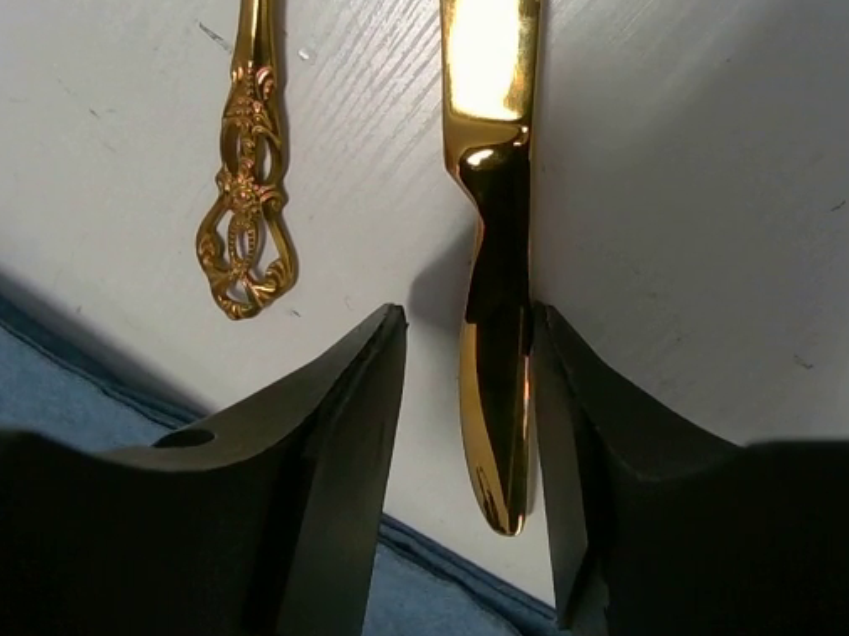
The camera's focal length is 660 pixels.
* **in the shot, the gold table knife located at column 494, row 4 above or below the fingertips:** above
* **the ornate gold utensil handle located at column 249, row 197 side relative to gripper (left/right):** left
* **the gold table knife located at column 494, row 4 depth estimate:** 4 inches
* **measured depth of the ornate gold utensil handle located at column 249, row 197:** 6 inches
